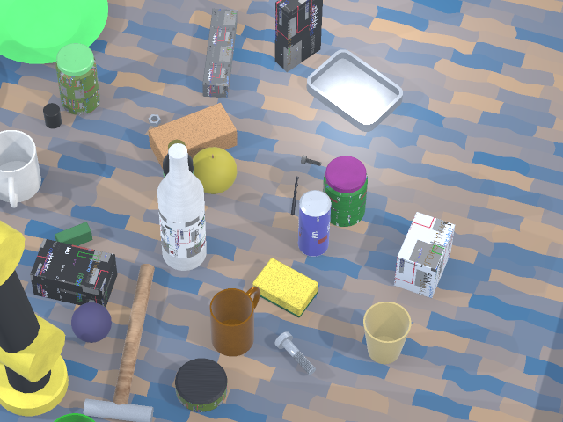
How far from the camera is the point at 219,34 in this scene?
3386mm

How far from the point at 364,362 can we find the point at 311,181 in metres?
0.372

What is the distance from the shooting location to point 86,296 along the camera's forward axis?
10.104ft

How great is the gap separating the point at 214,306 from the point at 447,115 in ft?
2.008

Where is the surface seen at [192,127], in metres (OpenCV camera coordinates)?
(-0.158, -0.147, 3.257)

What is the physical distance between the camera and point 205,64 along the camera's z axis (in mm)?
3348

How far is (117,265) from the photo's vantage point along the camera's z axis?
3.155 meters

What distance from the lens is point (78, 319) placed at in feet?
9.934

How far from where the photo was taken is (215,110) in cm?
327.9

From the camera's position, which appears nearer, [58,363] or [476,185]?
[58,363]

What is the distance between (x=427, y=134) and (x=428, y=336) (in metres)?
0.414

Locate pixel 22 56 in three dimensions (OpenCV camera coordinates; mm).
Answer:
(-474, -282, 3378)

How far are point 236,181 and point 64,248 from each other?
0.345 meters

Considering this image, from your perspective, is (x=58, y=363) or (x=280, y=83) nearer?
(x=58, y=363)

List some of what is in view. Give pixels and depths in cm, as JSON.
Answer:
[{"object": "can", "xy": [314, 222], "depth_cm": 307.5}]

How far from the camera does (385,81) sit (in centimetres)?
335.4

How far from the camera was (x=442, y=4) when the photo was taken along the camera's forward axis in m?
3.479

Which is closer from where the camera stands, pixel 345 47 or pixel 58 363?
pixel 58 363
